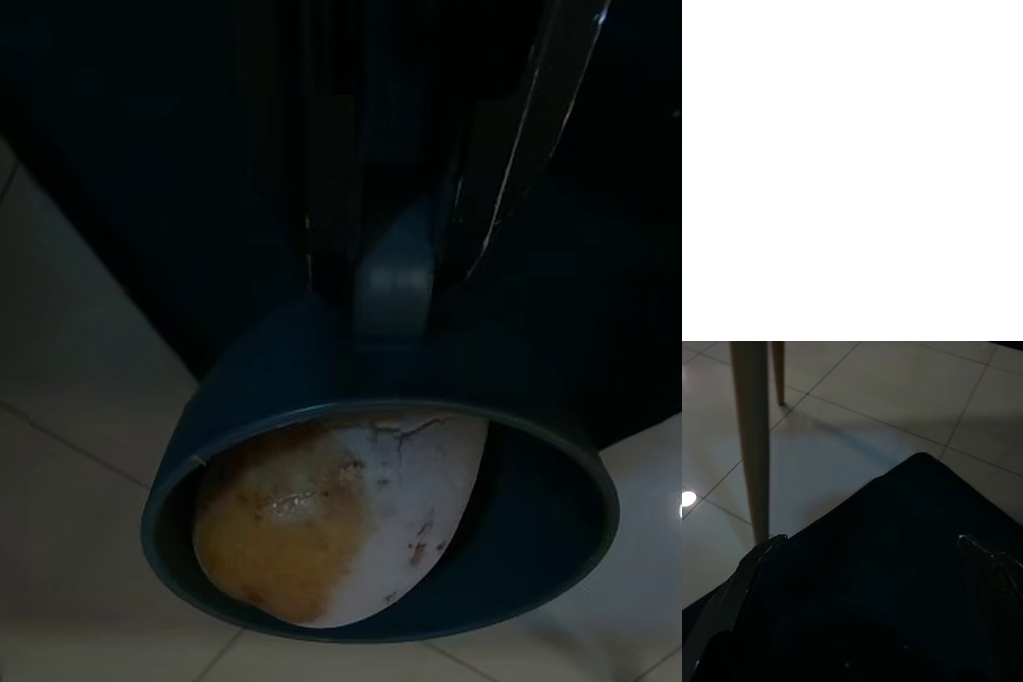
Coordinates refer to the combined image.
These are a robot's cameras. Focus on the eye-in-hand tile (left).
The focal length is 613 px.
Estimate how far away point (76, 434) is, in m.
0.911
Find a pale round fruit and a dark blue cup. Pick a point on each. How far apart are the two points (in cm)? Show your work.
Pale round fruit: at (336, 516), depth ≈ 10.5 cm
Dark blue cup: at (538, 516), depth ≈ 13.1 cm
Difference in the image plane ≈ 4.4 cm
Depth difference = 13.1 - 10.5 = 2.6 cm
Distance = sqrt(difference in the image plane^2 + depth difference^2) = sqrt(4.4^2 + 2.6^2) = 5.1 cm
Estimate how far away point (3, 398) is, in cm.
89.5
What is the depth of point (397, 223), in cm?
7.8
